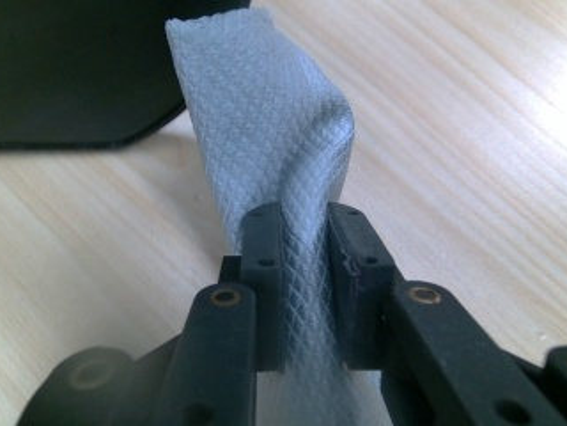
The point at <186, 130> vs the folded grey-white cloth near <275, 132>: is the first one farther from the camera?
yes
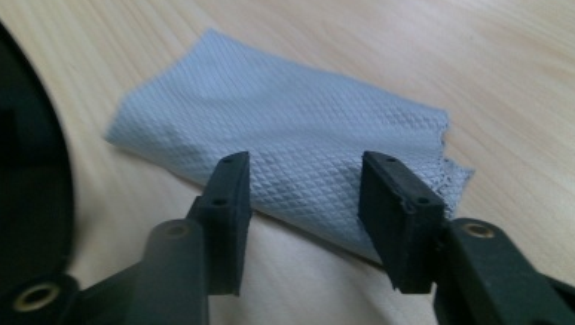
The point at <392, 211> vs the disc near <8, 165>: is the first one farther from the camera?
no
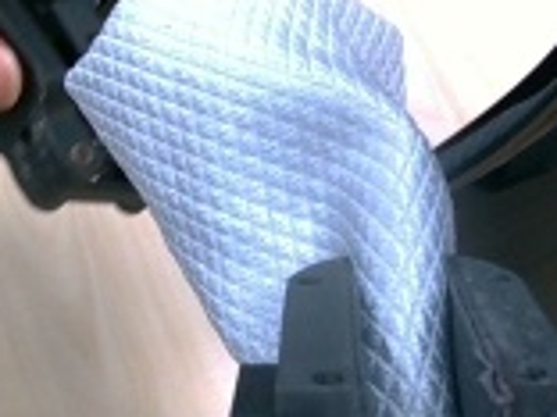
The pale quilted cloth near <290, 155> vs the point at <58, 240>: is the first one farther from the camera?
no
